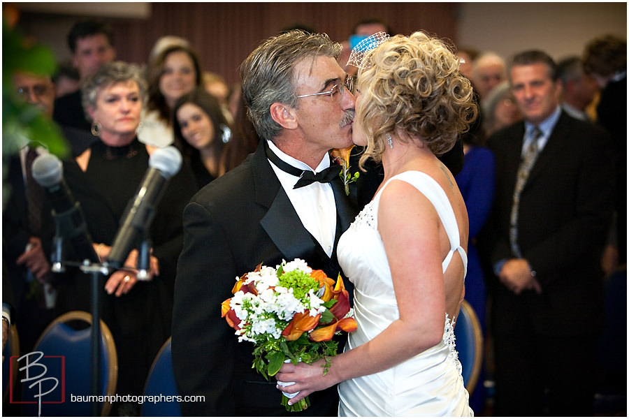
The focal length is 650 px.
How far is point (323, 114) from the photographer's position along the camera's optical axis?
198 cm

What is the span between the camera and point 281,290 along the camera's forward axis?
1599 millimetres

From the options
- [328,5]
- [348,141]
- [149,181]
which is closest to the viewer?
[348,141]

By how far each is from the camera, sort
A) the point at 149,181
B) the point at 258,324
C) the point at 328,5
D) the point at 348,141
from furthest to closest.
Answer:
the point at 328,5 → the point at 149,181 → the point at 348,141 → the point at 258,324

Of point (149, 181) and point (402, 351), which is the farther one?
point (149, 181)

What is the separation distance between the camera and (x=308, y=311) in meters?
1.63

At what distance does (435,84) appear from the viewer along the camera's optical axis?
1.67m

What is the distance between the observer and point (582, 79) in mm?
5461

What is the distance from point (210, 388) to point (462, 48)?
508cm

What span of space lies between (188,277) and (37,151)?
198 cm

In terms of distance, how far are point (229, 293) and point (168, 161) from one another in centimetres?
163

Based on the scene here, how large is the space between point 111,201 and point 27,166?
20.6 inches

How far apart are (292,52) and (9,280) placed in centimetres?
227

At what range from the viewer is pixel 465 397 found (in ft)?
6.27

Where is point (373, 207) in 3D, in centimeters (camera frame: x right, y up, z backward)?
(16, 0, -175)

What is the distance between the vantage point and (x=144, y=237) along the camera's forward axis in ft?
10.4

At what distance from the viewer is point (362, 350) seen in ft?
5.65

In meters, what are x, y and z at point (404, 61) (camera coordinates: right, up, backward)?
(0.23, 0.38, -1.67)

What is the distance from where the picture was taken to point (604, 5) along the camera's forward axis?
7648mm

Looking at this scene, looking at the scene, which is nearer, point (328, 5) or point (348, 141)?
point (348, 141)

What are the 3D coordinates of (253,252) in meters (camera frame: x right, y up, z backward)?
(-0.18, -0.12, -1.88)

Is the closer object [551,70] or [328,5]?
[551,70]

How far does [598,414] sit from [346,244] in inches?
117
